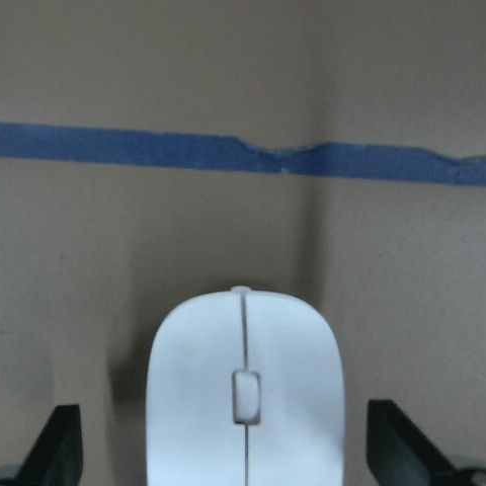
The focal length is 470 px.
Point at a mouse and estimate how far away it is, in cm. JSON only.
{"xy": [246, 377], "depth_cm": 13.0}
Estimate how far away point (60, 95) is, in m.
0.133
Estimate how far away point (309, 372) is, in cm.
13.0
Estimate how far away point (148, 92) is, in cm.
13.3
